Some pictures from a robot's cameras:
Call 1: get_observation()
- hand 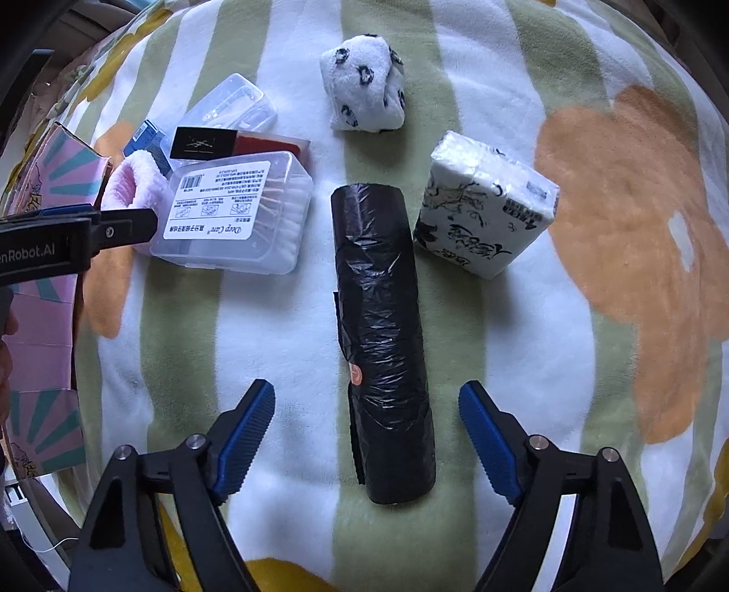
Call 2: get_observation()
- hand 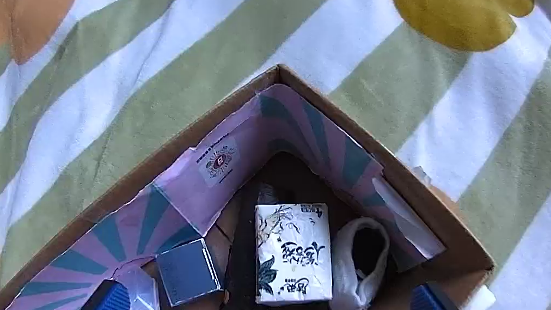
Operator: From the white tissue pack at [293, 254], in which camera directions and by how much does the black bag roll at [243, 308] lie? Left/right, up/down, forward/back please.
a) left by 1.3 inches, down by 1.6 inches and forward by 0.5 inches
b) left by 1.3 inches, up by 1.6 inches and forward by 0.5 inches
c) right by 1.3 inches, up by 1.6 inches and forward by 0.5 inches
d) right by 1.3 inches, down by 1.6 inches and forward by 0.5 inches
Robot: a)
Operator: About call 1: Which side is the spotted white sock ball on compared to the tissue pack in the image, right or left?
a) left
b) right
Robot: a)
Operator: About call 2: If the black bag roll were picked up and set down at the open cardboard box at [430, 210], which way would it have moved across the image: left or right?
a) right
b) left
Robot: a)
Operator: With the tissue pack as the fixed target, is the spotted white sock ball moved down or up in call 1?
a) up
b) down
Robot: b)
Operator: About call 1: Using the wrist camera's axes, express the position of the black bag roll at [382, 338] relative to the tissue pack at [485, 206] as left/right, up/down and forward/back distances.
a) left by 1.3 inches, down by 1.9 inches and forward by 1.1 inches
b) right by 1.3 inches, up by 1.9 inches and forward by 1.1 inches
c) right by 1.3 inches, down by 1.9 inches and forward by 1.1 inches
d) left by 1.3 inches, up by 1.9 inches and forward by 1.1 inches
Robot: a)
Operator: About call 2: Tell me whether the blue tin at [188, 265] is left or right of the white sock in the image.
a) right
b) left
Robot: b)
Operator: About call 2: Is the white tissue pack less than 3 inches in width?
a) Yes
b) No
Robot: a)
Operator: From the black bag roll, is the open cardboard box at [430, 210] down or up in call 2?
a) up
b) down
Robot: a)
